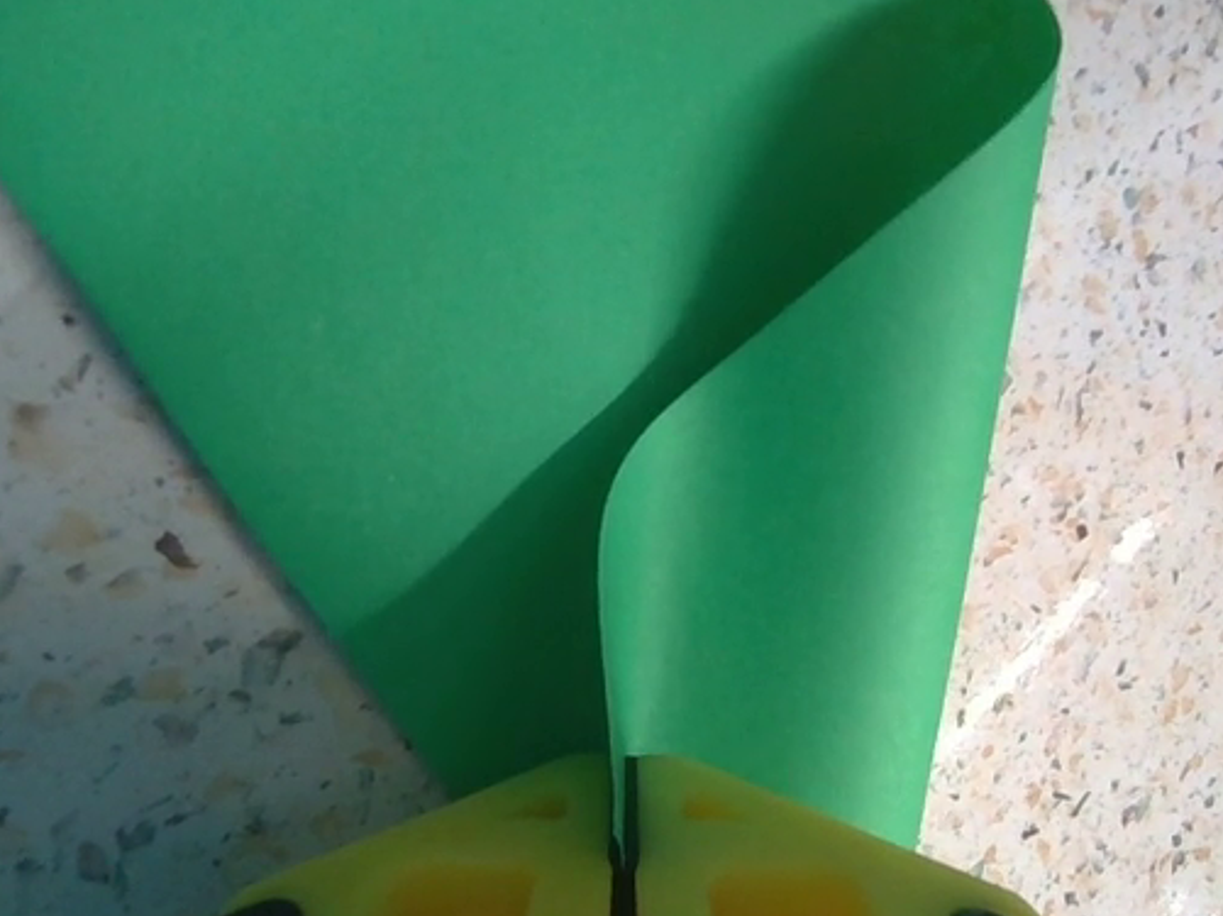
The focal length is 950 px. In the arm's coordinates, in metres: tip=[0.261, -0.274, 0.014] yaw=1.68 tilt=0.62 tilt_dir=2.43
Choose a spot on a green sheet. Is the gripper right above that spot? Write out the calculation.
Green sheet: pixel (545, 223)
Spot straight below the gripper: (606, 786)
Offset right in the picture ≈ -0.007 m
Offset up in the picture ≈ 0.055 m
Picture right, in the arm's axes = (cos(yaw), sin(yaw)) = (cos(1.68), sin(1.68)) = (-0.109, 0.994)
Picture up, in the arm's axes = (-sin(yaw), cos(yaw)) = (-0.994, -0.109)
Move = offset right × picture right + offset up × picture up = -0.007 × (-0.109, 0.994) + 0.055 × (-0.994, -0.109) = (-0.054, -0.013) m
Target = tip + move = (0.261, -0.274) + (-0.054, -0.013) = (0.207, -0.287) m
Distance to move = √((-0.054)² + (-0.013)²) = 0.056 m
Lined up (within 0.02 m)? 0.056 ≥ 0.02, so no
